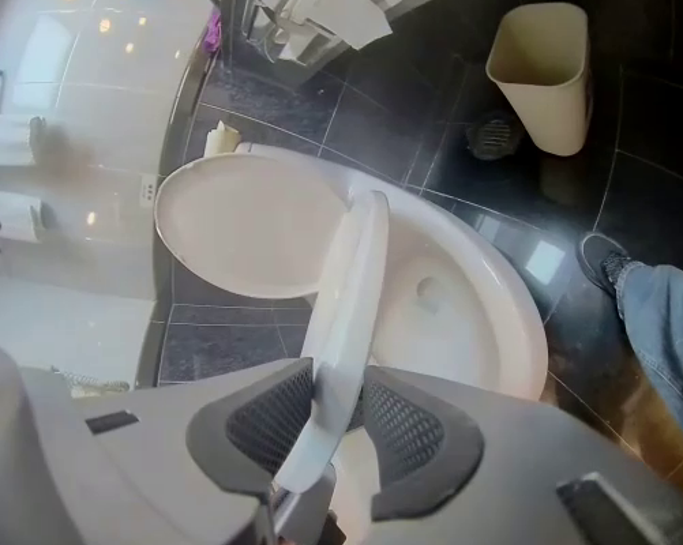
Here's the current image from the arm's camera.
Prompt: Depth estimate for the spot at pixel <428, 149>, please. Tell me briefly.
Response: The camera is 748 mm from the spot at pixel <428, 149>.

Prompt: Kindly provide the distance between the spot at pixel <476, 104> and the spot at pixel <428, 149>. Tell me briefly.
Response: Approximately 264 mm.

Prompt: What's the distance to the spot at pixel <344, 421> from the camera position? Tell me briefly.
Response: 98 mm, roughly.

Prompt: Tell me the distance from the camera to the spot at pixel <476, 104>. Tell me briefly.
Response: Maybe 557 mm.

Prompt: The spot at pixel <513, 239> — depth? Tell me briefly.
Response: 497 mm, roughly.

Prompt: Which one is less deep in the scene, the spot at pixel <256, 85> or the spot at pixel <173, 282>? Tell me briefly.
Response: The spot at pixel <256, 85> is nearer the lens.

